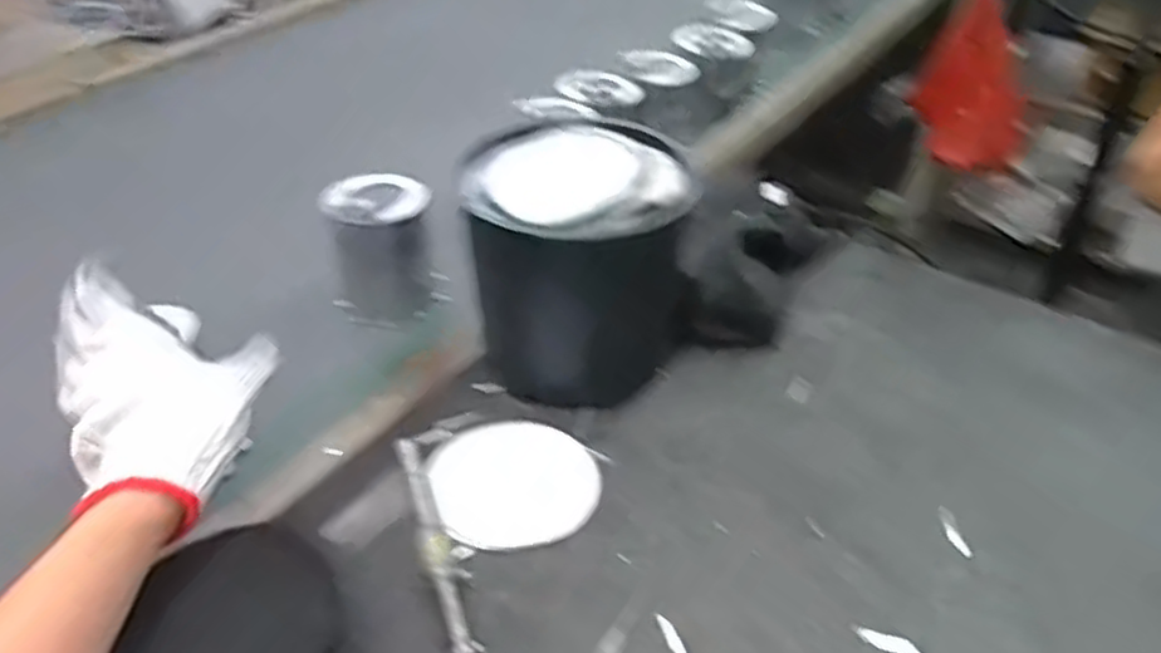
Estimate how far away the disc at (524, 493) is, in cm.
66.4
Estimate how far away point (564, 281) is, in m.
0.66
